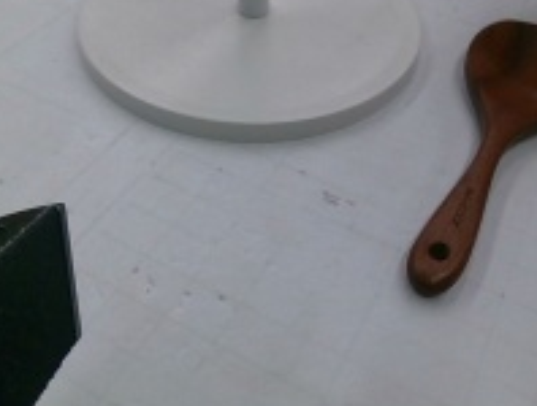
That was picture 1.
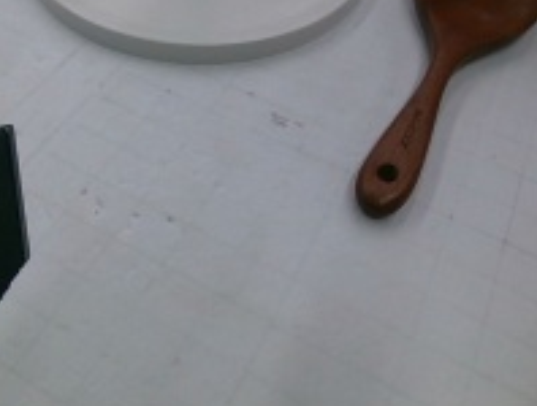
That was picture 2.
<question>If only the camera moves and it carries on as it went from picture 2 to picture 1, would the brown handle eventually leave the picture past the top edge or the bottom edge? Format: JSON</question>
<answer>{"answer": "the bottom edge"}</answer>
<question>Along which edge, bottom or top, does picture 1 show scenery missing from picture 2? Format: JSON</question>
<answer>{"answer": "top"}</answer>
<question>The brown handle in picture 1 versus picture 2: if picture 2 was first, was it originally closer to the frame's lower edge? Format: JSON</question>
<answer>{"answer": "no"}</answer>
